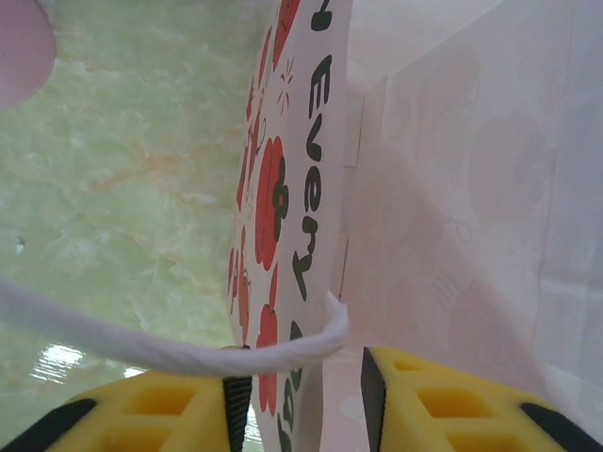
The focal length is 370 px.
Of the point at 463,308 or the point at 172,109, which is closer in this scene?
the point at 463,308

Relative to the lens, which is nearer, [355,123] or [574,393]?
[574,393]

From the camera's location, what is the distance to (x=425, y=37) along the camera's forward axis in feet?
0.802

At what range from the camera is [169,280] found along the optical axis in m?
0.323

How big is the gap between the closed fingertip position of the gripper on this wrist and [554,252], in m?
0.123

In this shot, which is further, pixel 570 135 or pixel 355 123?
pixel 355 123

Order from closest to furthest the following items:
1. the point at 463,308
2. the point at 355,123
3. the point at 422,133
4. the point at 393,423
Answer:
1. the point at 393,423
2. the point at 463,308
3. the point at 422,133
4. the point at 355,123

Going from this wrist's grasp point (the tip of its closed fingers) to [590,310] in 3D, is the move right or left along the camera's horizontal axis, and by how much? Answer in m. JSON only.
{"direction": "right", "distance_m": 0.107}

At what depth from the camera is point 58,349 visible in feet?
0.998

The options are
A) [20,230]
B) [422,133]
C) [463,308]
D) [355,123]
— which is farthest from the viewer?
[355,123]

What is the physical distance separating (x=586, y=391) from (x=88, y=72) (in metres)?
0.376

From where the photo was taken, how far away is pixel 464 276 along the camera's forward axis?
20.6cm

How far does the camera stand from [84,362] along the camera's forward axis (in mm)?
309

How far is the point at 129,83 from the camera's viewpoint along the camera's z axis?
12.18 inches

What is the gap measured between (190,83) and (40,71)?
0.113 meters

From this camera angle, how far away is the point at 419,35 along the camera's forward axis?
0.244m

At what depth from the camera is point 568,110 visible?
154 mm

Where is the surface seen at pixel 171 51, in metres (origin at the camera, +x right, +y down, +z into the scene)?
(-0.112, -0.150, 0.316)

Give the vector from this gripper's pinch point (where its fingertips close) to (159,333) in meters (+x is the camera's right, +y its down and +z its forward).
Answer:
(-0.125, 0.065, 0.227)

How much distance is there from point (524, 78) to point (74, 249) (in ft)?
1.094

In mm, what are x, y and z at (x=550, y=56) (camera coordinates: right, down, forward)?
(112, -76, 164)

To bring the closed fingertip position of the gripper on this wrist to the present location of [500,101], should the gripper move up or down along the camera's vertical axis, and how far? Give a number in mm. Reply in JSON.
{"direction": "up", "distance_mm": 94}

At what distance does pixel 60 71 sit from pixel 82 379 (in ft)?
0.839

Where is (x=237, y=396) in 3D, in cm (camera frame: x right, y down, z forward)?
(-1.5, 4.0, 8.6)

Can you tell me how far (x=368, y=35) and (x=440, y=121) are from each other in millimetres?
85

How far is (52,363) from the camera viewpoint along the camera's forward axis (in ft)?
0.994

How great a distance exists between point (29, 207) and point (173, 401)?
0.988 feet
